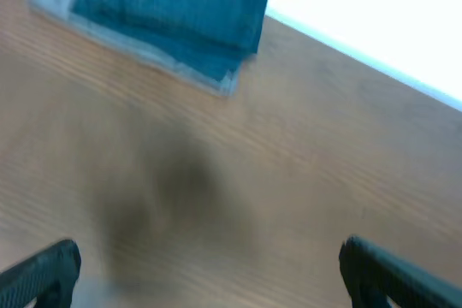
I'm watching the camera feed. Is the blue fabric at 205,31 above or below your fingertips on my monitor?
above
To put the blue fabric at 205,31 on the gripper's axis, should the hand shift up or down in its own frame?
up
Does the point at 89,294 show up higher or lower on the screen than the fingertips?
lower
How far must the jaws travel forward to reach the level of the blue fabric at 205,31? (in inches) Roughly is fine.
14
